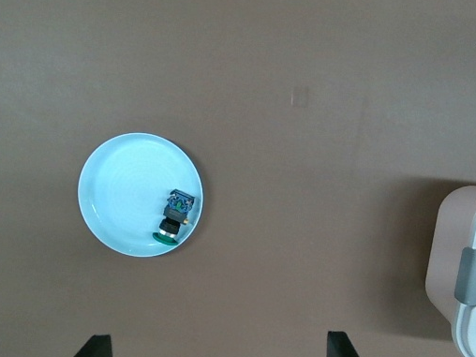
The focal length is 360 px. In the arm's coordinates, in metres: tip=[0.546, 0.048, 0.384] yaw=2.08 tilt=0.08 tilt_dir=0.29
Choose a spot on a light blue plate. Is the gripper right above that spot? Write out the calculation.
Light blue plate: pixel (132, 171)
Going straight down, the gripper lands at: (242, 201)
Gap right in the picture ≈ -0.163 m
Gap up in the picture ≈ 0.047 m
Picture right, in the arm's axes = (cos(yaw), sin(yaw)) = (cos(2.08), sin(2.08)) = (-0.487, 0.873)
Picture up, in the arm's axes = (-sin(yaw), cos(yaw)) = (-0.873, -0.487)
Move = gap right * picture right + gap up * picture up = -0.163 * (-0.487, 0.873) + 0.047 * (-0.873, -0.487) = (0.038, -0.165) m
New position = tip + move = (0.546, 0.048) + (0.038, -0.165) = (0.584, -0.117) m
Length of the move = sqrt(0.038^2 + (-0.165)^2) = 0.169 m
Lined up (within 0.02 m)? 0.169 >= 0.02, so no
